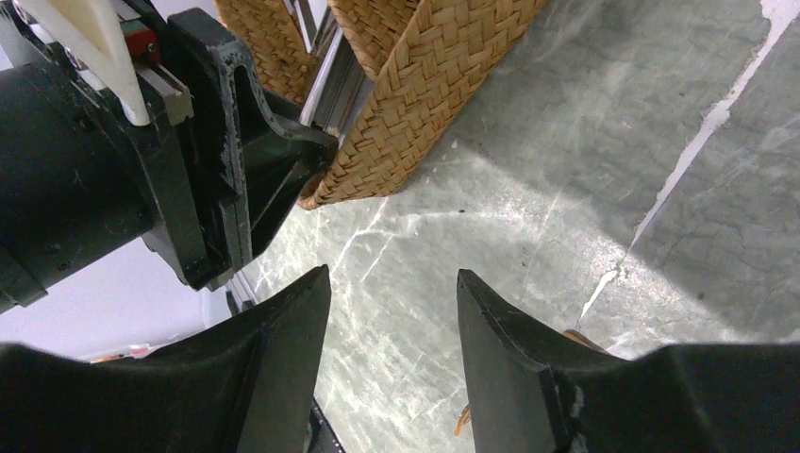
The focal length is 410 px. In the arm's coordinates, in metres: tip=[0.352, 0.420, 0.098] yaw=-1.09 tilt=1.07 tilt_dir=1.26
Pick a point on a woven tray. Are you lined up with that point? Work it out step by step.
Woven tray: at (459, 35)
Going straight down, the gripper lands at: (525, 244)
Offset right in the picture ≈ -0.003 m
Offset up in the picture ≈ 0.087 m
Picture right, in the arm's axes = (cos(yaw), sin(yaw)) = (cos(-1.09), sin(-1.09)) = (0.462, -0.887)
Picture up, in the arm's axes = (-sin(yaw), cos(yaw)) = (0.887, 0.462)
Move = offset right × picture right + offset up × picture up = -0.003 × (0.462, -0.887) + 0.087 × (0.887, 0.462) = (0.076, 0.043) m
Goal = tip + move = (0.352, 0.420) + (0.076, 0.043) = (0.428, 0.463) m
Length of the move = √(0.076² + 0.043²) = 0.087 m
Lined up (within 0.02 m)? 0.087 ≥ 0.02, so no
